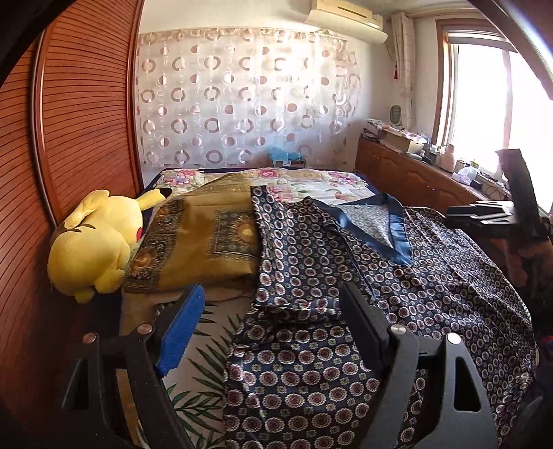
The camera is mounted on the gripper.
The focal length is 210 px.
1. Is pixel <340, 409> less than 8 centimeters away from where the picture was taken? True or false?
false
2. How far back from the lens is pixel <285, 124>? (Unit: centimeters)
176 centimeters
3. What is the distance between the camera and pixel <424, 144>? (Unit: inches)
54 inches
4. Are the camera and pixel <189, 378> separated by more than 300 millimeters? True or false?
false
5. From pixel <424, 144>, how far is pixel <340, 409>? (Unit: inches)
78 inches
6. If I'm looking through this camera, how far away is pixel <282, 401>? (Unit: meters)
0.13 meters
